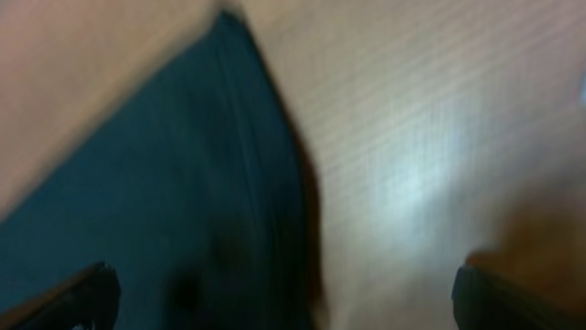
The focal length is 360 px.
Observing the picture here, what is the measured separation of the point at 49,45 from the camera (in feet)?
0.662

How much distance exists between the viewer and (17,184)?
0.672 feet

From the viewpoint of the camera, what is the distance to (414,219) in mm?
113

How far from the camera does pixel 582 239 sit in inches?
3.74

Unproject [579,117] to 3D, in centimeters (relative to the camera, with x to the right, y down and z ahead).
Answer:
(7.7, -1.3, 9.7)

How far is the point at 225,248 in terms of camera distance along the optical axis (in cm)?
14.1

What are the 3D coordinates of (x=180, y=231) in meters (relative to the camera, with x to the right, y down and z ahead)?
(-0.047, 0.028, 0.151)

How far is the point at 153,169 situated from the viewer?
160 millimetres

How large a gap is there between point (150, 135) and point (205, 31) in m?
0.053

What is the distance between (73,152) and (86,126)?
16 mm

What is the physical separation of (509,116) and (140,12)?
16.5 cm

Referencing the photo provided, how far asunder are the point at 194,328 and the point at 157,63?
0.383ft

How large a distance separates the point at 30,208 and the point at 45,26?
10.7 cm

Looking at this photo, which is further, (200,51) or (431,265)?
(200,51)

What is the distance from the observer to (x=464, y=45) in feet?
0.360

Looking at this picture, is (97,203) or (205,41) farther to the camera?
(97,203)

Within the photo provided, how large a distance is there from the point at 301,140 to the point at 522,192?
2.75 inches

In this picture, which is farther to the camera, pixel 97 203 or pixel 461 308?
pixel 97 203

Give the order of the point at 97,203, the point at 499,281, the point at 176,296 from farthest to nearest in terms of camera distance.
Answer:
the point at 97,203, the point at 176,296, the point at 499,281

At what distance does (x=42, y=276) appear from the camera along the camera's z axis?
188 mm

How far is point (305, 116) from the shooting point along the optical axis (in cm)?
13.1

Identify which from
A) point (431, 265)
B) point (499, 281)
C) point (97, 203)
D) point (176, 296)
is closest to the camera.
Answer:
point (499, 281)

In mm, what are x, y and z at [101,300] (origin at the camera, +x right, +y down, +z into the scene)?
(-47, 33, 87)
